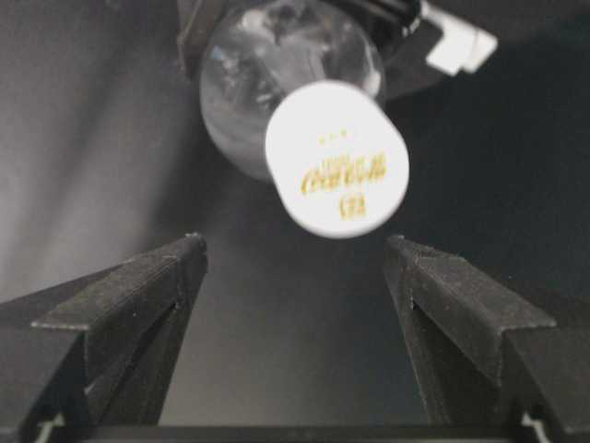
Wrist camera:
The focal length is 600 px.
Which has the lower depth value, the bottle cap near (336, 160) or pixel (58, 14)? The bottle cap near (336, 160) is closer to the camera.
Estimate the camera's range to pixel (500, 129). Roughly 361 mm.
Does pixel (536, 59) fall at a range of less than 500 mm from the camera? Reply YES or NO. YES
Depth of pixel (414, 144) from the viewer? The camera is 358 mm from pixel (414, 144).
